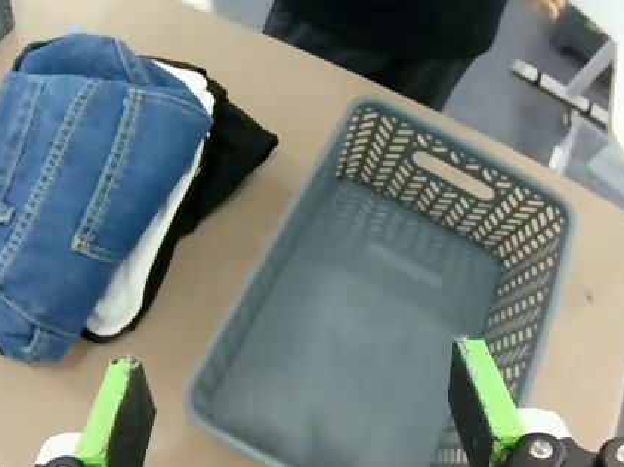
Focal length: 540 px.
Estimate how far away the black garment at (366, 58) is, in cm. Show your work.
Actual size ≈ 31.7 cm
Edge pixels: (263, 29), (455, 83)
Apparent size = √((455 - 263)² + (83 - 29)²) = 199 px
Depth = focal length · actual size / apparent size = 540 · 31.7 / 199 = 86.0 cm
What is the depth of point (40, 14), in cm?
58.6
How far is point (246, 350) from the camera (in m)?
0.464
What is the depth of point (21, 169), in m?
0.358
